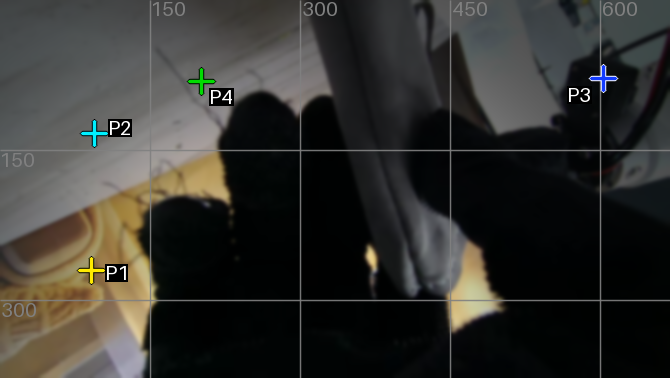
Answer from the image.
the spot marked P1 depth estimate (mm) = 426
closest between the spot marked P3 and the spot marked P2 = spot marked P3
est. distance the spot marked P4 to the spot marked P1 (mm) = 350
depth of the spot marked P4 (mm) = 300
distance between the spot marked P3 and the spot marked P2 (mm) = 426
